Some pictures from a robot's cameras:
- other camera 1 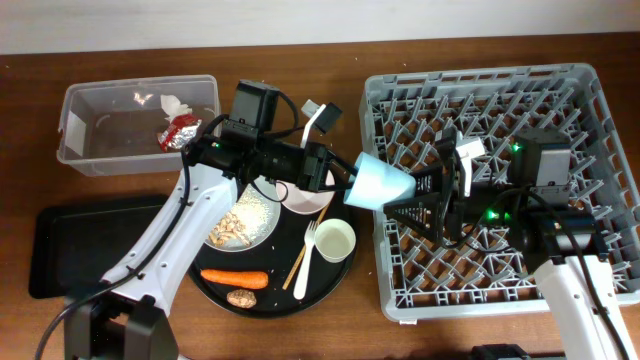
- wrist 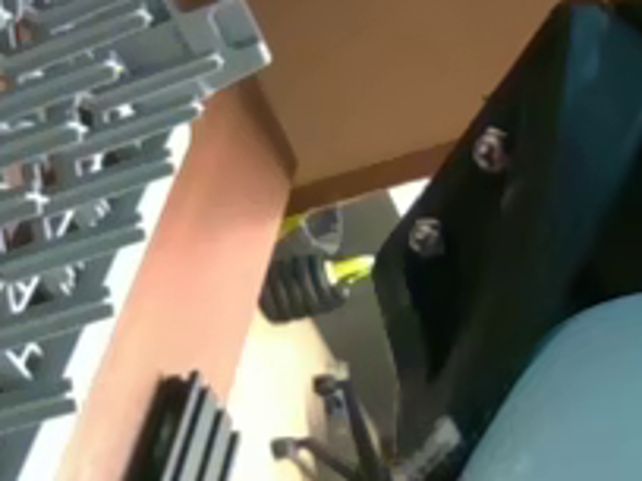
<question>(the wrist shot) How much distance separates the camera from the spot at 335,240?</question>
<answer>approx. 264.8 cm</answer>
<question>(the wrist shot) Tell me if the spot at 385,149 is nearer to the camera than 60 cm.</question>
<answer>no</answer>
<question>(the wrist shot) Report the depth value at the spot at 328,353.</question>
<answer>approx. 292.5 cm</answer>
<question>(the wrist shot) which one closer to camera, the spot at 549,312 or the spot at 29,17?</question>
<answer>the spot at 549,312</answer>
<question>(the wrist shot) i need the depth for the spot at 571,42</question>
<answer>approx. 15.5 cm</answer>
